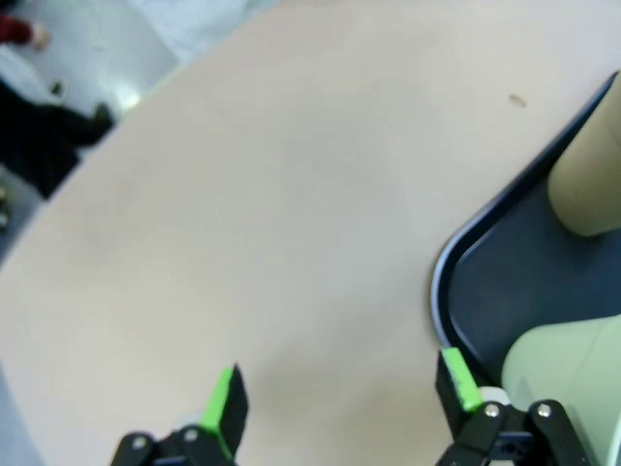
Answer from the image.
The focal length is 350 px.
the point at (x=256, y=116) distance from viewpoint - 27.8 centimetres
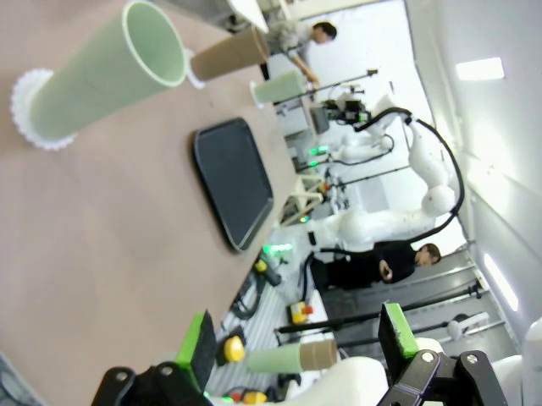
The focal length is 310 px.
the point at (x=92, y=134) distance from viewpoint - 32.7 centimetres
